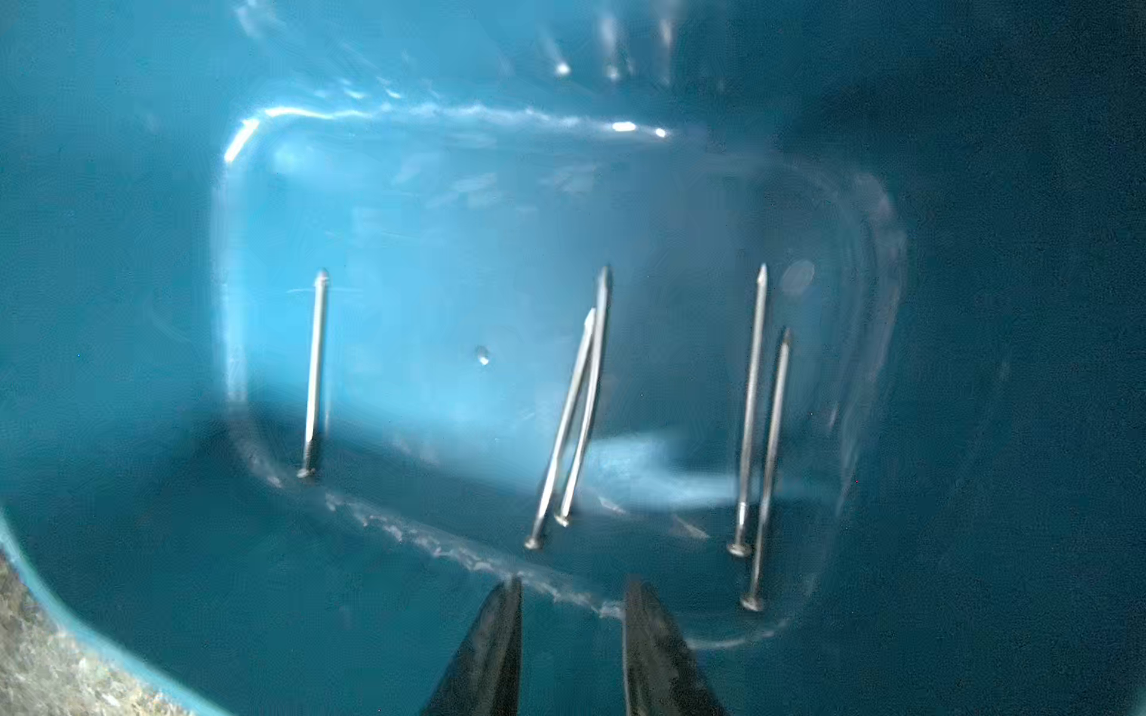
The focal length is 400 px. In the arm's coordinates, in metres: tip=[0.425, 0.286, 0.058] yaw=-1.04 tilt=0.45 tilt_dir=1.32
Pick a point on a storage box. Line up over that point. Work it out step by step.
Storage box: at (433, 247)
Where the gripper would land: (606, 520)
Gap right in the picture ≈ -0.058 m
Gap up in the picture ≈ 0.081 m
Picture right, in the arm's axes = (cos(yaw), sin(yaw)) = (cos(-1.04), sin(-1.04)) = (0.506, -0.862)
Picture up, in the arm's axes = (-sin(yaw), cos(yaw)) = (0.862, 0.506)
Move = gap right × picture right + gap up × picture up = -0.058 × (0.506, -0.862) + 0.081 × (0.862, 0.506) = (0.040, 0.091) m
New position = tip + move = (0.425, 0.286) + (0.040, 0.091) = (0.465, 0.377) m
Length of the move = √(0.040² + 0.091²) = 0.099 m
Lined up before moving (within 0.02 m)? 0.099 ≥ 0.02, so no
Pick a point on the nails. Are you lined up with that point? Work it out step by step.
Nails: at (316, 372)
Where the gripper would land: (606, 520)
Gap right in the picture ≈ -0.113 m
Gap up in the picture ≈ 0.039 m
Picture right, in the arm's axes = (cos(yaw), sin(yaw)) = (cos(-1.04), sin(-1.04)) = (0.506, -0.862)
Picture up, in the arm's axes = (-sin(yaw), cos(yaw)) = (0.862, 0.506)
Move = gap right × picture right + gap up × picture up = -0.113 × (0.506, -0.862) + 0.039 × (0.862, 0.506) = (-0.024, 0.117) m
New position = tip + move = (0.425, 0.286) + (-0.024, 0.117) = (0.401, 0.403) m
Length of the move = √((-0.024)² + 0.117²) = 0.119 m
Lined up (within 0.02 m)? 0.119 ≥ 0.02, so no
